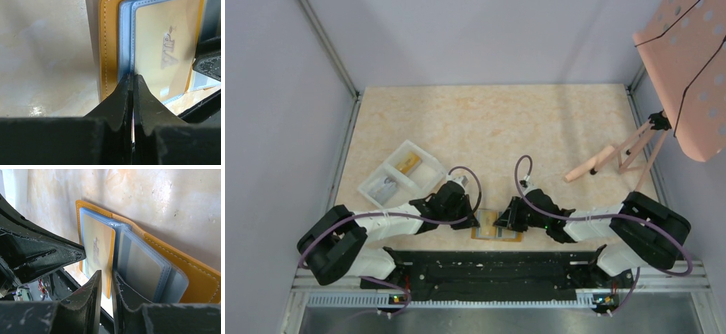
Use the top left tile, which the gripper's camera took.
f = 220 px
Prompt: Give me the fingertip distance to the tan-gold card marked VIP seen at 165,46.
Response: around 3.2 cm

Prompt: Align with the holder seen at 109,42: left or right?
Response: left

Prompt: How far in the gripper's pointing direction does the holder seen at 109,42 lie beyond the fingertips?
Response: around 0.7 cm

